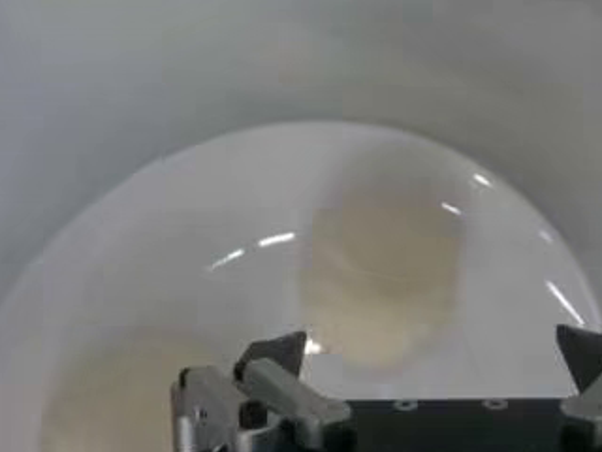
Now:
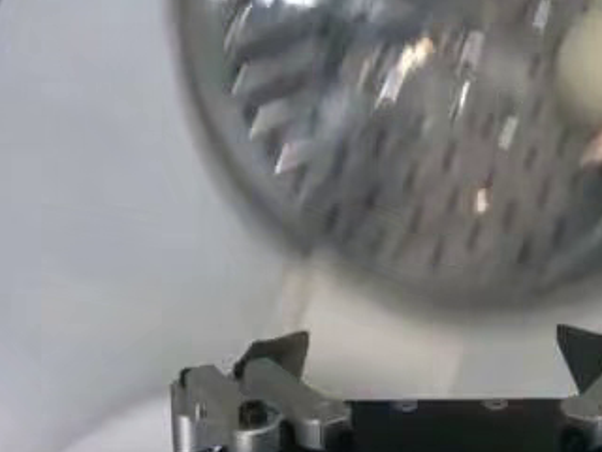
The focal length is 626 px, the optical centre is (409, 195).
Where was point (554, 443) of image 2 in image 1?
on the gripper
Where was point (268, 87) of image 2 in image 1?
out of view
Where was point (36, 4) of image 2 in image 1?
out of view
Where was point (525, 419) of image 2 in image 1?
on the gripper
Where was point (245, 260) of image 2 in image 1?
out of view
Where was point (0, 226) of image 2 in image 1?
out of view
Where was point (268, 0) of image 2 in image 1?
out of view
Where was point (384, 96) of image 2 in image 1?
out of view
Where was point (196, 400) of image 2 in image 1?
on the gripper
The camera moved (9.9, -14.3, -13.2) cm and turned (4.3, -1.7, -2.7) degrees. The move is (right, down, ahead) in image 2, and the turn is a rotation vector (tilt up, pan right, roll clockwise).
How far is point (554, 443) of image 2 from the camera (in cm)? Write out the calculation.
Match in image 1: it moves with the camera, so can't triangulate
Estimated depth ≈ 14.8 cm
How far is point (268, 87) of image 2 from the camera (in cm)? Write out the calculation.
Match in image 1: out of view, so can't triangulate
Estimated depth ≈ 32.3 cm
